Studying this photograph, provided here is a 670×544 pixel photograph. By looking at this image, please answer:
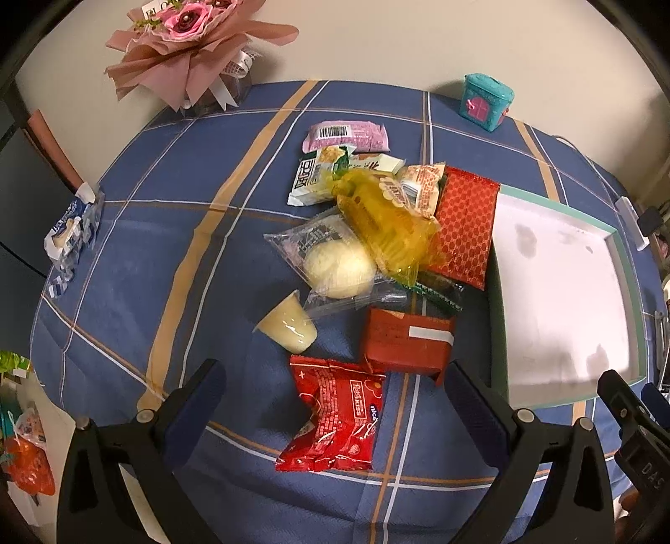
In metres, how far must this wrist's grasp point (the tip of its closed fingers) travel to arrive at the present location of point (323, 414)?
0.043

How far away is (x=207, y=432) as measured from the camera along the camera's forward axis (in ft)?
0.575

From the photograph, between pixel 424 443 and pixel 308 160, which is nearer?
pixel 424 443

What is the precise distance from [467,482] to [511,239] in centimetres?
24.6

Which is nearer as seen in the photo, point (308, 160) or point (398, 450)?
point (398, 450)

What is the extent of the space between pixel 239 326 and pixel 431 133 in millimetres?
354

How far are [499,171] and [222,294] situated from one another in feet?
1.228

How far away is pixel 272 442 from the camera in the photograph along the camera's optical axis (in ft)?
0.568

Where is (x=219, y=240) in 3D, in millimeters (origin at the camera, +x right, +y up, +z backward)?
(-121, 49, -250)

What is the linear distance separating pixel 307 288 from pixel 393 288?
0.075 m

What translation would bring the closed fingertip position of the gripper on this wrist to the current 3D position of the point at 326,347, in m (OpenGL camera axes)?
(-0.006, -0.014, -0.073)

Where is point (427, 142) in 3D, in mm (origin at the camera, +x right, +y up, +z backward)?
(128, 198, -297)

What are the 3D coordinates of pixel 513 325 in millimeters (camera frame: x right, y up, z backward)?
(167, -35, -197)

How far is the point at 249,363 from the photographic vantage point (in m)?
0.200

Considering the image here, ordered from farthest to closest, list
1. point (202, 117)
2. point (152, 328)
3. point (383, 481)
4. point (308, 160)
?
point (202, 117)
point (308, 160)
point (152, 328)
point (383, 481)

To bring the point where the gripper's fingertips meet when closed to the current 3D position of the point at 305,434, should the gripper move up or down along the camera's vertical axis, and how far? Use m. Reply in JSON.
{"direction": "down", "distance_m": 0.057}

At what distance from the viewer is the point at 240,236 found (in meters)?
0.250

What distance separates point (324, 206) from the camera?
260 millimetres

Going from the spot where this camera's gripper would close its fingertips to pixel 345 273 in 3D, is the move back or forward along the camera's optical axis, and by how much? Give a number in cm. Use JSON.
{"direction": "forward", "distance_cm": 5.0}

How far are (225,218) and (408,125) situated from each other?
288 mm

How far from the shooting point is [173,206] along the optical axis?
10.95 inches

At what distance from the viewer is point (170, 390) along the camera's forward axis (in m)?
0.190

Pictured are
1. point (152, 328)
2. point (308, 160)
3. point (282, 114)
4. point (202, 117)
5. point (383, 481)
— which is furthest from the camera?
point (202, 117)

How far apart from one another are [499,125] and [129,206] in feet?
2.133

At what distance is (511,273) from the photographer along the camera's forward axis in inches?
8.56

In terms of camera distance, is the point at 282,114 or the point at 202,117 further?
the point at 202,117

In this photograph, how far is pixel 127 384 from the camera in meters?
0.188
